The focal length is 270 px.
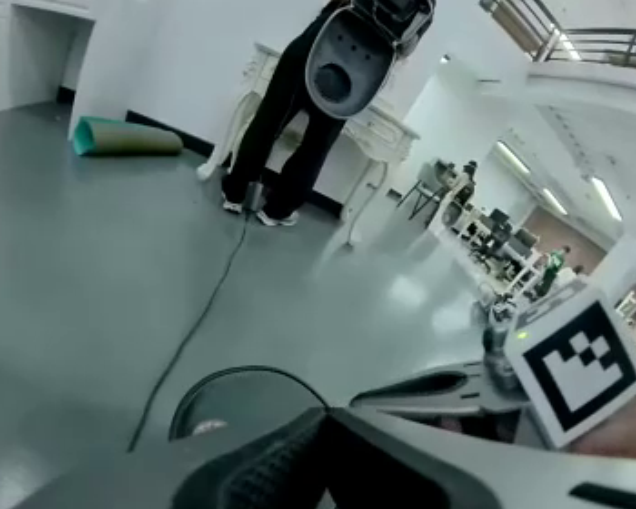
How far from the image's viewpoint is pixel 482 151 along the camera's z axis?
4.529 m

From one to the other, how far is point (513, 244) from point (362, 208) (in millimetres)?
5328

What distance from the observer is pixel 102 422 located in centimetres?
38.7

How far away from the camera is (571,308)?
0.376ft

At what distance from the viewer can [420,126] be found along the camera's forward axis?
4.152 metres

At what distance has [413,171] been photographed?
457.7cm

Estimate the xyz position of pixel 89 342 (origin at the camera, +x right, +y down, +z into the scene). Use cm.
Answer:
(-51.2, 19.1, 49.0)

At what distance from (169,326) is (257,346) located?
24.4 centimetres

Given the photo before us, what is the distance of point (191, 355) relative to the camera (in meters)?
0.612

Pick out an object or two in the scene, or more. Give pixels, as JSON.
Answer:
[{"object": "bin", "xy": [222, 389]}]

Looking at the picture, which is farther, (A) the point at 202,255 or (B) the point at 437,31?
(B) the point at 437,31

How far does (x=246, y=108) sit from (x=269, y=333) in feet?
3.636

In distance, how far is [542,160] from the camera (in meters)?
4.933

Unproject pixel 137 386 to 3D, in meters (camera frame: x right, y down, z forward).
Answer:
(-0.386, 0.276, 0.481)

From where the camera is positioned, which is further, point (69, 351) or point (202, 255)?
point (202, 255)

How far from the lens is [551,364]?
0.365 ft

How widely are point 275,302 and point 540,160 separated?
6986 mm

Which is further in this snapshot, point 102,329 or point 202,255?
point 202,255
